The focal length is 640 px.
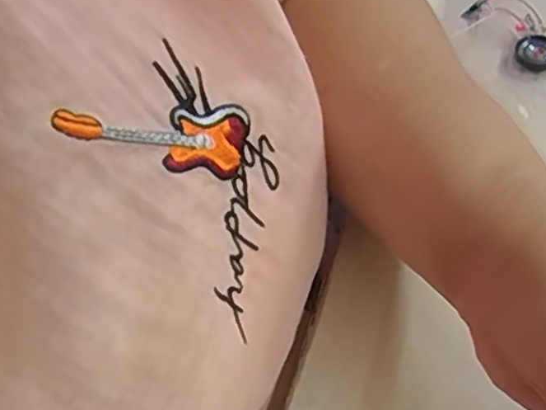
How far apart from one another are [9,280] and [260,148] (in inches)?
3.16

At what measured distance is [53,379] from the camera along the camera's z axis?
0.170m

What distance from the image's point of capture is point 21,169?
157mm

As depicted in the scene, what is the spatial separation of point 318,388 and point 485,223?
105 millimetres

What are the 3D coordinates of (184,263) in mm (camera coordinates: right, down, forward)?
(-24, 17, 182)

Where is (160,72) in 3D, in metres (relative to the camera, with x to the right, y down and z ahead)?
(-0.029, -0.034, 0.181)

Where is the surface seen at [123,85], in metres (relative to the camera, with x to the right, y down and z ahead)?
(-0.036, -0.029, 0.172)

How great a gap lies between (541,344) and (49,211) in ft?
0.389

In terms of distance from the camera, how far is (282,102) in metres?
0.208

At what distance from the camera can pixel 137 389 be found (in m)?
0.175

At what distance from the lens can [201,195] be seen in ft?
0.619

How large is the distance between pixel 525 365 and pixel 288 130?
0.105m

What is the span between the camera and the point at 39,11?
15.4 cm

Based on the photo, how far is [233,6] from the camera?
189 mm

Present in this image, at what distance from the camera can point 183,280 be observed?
18.2cm

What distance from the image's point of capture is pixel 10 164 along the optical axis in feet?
0.511
